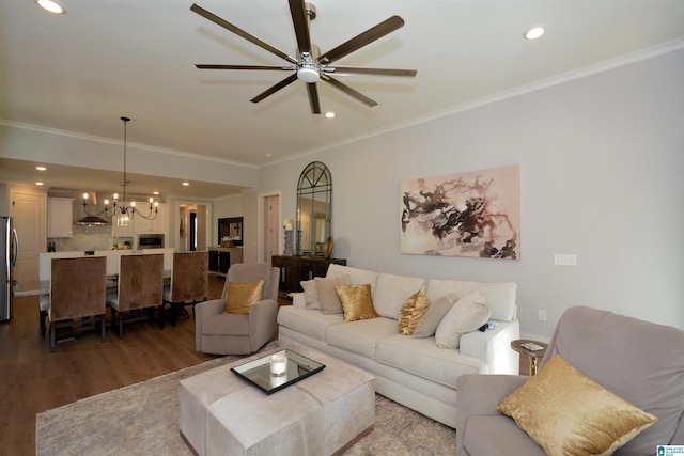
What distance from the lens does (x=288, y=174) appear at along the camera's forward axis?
6.64 m

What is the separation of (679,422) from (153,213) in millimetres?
10764

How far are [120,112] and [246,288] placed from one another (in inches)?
116

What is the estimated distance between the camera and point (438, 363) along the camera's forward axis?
2145 millimetres

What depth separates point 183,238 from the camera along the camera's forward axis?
34.0ft

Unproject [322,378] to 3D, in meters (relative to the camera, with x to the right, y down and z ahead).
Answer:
(-0.13, 0.99, 2.00)

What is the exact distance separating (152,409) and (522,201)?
163 inches

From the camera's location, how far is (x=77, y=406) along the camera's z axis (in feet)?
7.88

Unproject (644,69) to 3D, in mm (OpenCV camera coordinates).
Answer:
(2836, -1480, 2834)

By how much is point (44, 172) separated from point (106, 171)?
4.52ft

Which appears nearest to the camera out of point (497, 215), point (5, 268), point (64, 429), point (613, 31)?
point (64, 429)

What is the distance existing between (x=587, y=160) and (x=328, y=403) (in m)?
3.40

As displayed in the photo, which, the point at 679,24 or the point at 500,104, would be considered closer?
the point at 679,24

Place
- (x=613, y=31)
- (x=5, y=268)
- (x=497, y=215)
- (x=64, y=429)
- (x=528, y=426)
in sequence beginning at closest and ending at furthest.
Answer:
(x=528, y=426) < (x=64, y=429) < (x=613, y=31) < (x=497, y=215) < (x=5, y=268)

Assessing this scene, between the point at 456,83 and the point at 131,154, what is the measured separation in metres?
5.49

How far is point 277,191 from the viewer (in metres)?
6.89

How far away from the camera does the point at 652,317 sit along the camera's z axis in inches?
110

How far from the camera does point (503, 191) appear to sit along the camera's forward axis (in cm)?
363

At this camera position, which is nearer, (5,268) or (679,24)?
(679,24)

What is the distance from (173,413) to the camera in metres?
2.31

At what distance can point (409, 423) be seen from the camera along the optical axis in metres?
2.18

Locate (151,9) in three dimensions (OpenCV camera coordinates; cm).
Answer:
(-139, -160, 221)

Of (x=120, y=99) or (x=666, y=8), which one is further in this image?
(x=120, y=99)
